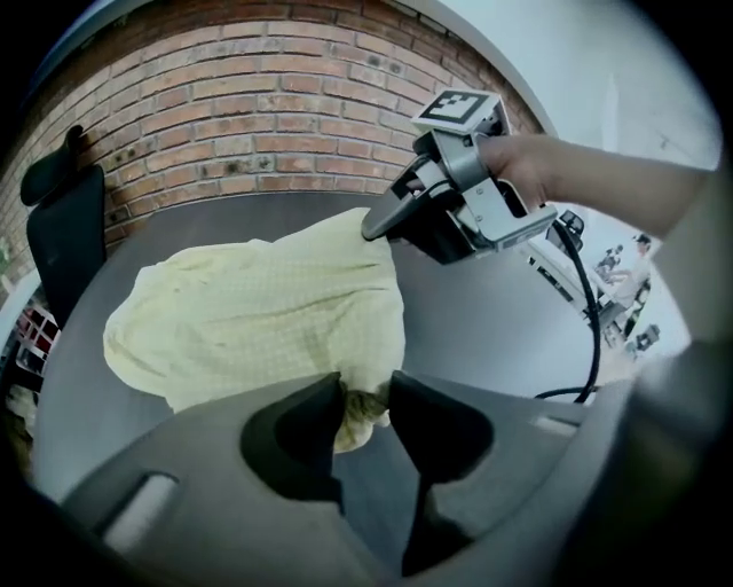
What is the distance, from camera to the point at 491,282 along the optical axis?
31.5cm

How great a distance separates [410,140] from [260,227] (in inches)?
22.81

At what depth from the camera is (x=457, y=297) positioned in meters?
0.258

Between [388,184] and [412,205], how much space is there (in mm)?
544

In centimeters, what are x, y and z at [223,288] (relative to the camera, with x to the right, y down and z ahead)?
(-14.5, -0.1, 14.7)

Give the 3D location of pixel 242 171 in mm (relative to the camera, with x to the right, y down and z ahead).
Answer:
(-366, -348, 386)

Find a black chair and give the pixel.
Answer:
[63, 228]

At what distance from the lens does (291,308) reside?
0.146 m

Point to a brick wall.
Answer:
[228, 116]

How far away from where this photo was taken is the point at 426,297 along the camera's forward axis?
0.242 metres

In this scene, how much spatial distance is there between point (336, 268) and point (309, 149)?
1.629 ft

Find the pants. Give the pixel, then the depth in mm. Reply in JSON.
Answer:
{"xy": [251, 317], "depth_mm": 140}

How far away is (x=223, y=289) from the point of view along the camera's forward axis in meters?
0.147

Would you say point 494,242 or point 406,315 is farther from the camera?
point 406,315

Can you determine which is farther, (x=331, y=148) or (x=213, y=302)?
(x=331, y=148)

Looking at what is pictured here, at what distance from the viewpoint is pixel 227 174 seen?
0.371m

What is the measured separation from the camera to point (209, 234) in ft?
0.872

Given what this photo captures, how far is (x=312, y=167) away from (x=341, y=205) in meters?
0.176

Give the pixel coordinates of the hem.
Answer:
(361, 411)

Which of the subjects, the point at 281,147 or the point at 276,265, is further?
the point at 281,147

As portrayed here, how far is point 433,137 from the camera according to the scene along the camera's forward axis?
117 millimetres
